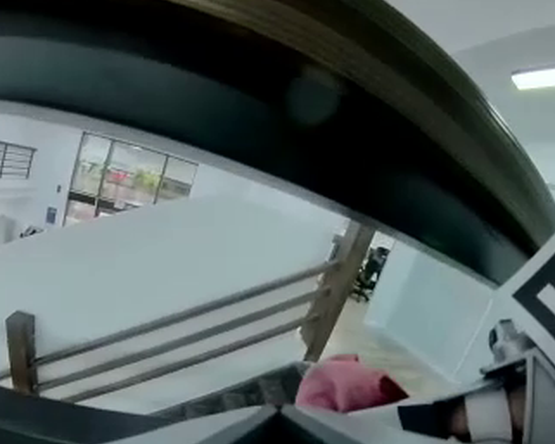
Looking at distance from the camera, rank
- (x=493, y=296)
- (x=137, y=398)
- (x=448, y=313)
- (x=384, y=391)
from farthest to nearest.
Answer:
(x=448, y=313)
(x=493, y=296)
(x=137, y=398)
(x=384, y=391)

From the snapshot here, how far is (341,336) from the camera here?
2418mm

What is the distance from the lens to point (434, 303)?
2694mm

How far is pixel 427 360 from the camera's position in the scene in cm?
243.4

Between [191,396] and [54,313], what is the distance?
103.2 centimetres

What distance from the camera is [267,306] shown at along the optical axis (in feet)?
5.157

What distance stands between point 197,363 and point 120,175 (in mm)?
6491

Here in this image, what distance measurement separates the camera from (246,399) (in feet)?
4.637

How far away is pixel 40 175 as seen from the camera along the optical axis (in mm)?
5508

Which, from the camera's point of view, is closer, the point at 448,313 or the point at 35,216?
the point at 448,313

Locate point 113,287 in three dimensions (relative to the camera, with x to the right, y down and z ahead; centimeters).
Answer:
(-94.2, 33.9, 131.6)

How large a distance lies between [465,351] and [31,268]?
3650 millimetres

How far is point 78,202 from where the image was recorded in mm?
6024

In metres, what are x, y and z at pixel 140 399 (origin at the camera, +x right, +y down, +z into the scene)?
(-0.928, 1.141, 1.349)

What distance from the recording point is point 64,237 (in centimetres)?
123.1

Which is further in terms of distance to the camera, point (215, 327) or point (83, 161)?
point (83, 161)

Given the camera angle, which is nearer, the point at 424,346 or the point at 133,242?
the point at 133,242

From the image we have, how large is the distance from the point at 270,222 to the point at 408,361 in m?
2.120

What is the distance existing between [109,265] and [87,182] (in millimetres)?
6430

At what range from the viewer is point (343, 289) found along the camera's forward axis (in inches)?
63.93

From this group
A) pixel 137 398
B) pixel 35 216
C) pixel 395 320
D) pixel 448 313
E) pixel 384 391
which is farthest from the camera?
pixel 35 216

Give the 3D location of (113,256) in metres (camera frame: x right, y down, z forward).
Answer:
(-0.915, 0.159, 1.314)

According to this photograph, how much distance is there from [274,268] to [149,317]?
808mm
